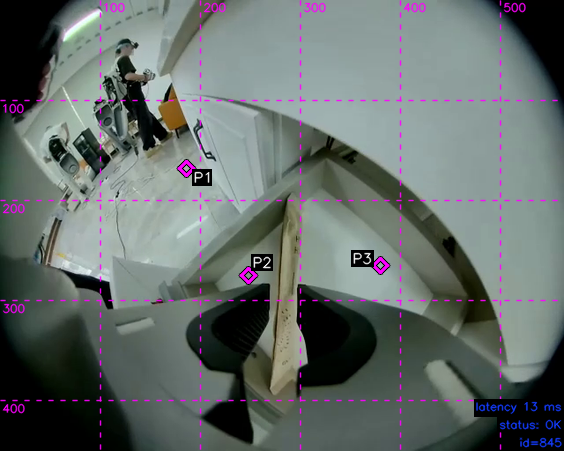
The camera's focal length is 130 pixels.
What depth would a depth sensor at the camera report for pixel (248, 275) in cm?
18.0 cm.

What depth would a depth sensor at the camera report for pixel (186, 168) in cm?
105.0 cm.

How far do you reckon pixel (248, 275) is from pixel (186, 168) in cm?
135.7 cm.

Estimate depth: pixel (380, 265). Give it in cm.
16.3 cm.

